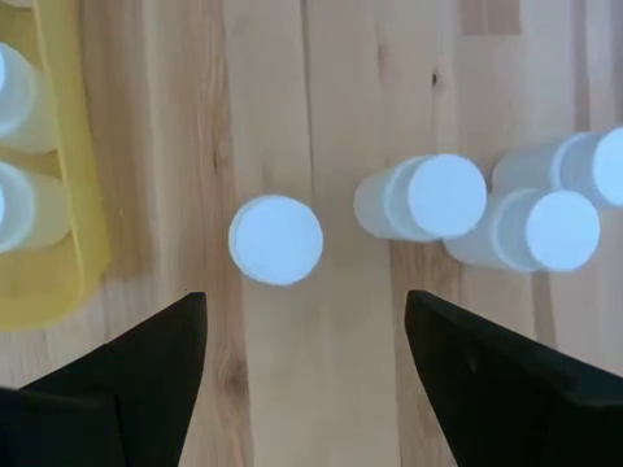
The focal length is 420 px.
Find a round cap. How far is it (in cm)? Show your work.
Position in the image: (274, 228)
Opposite edges: (265, 282), (286, 197)
Size in the image = sqrt((286 - 265)^2 + (282 - 197)^2) = 88 px
Physical size: about 3.5 cm
Distance = focal length * physical size / size in the image = 420 * 3.5 / 88 = 16.7 cm
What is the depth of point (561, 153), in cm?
20.2
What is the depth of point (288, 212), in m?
0.169
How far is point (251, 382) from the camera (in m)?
0.242
